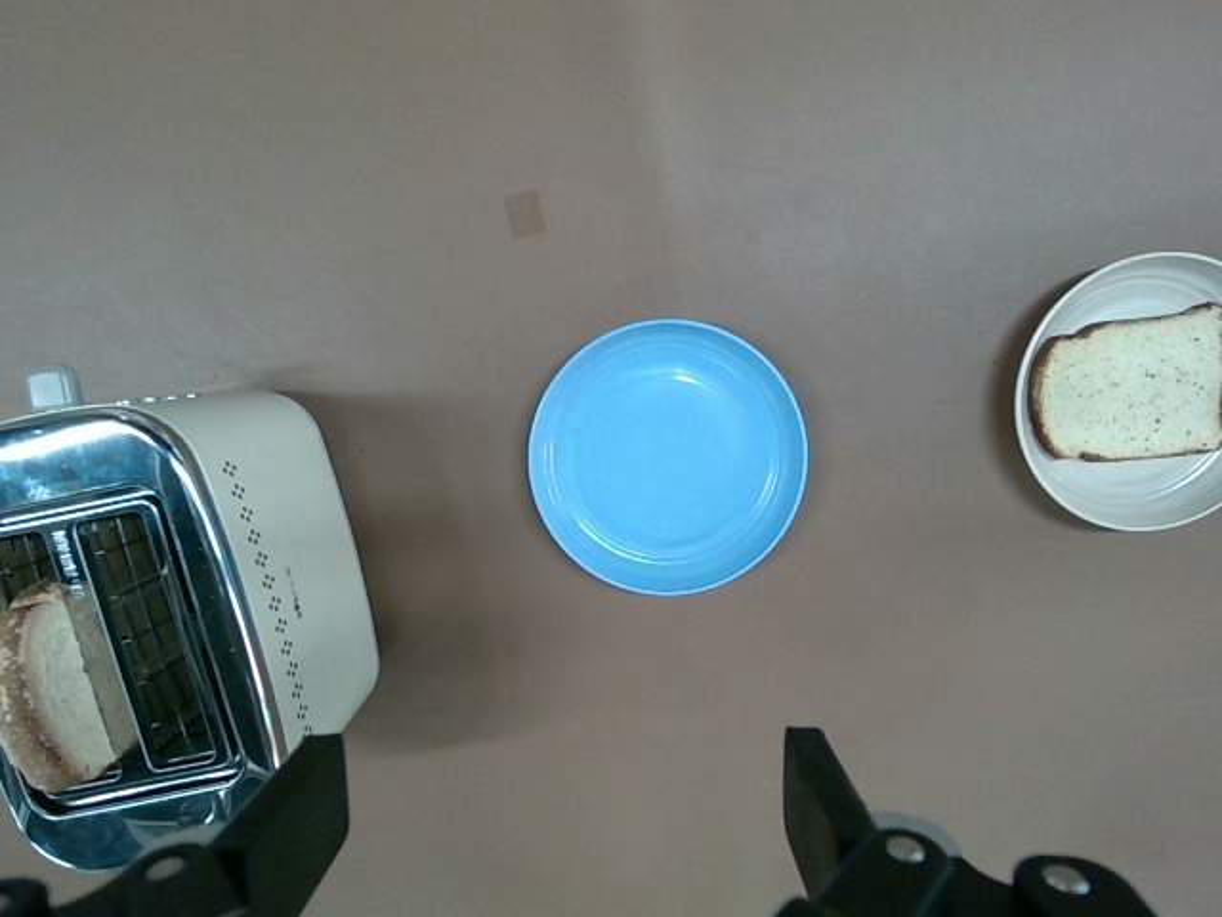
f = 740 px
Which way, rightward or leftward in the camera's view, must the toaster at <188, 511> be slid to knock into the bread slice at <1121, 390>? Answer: Rightward
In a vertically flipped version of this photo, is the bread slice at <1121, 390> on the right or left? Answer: Right
